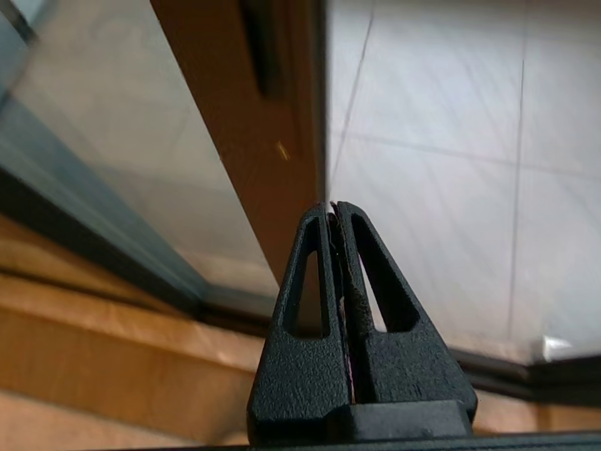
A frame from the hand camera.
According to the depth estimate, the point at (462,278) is 4.0 feet from the camera.
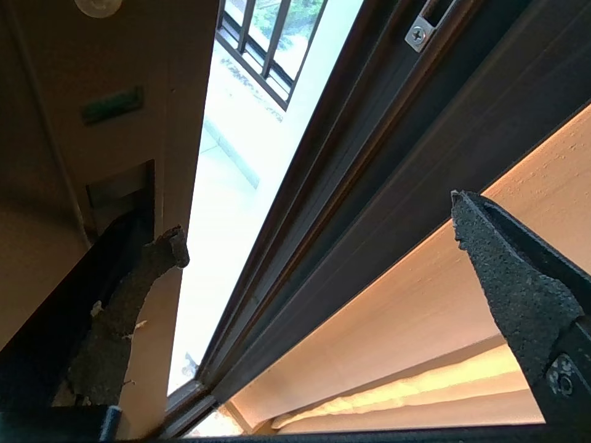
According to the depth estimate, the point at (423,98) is 0.7 feet from the camera.
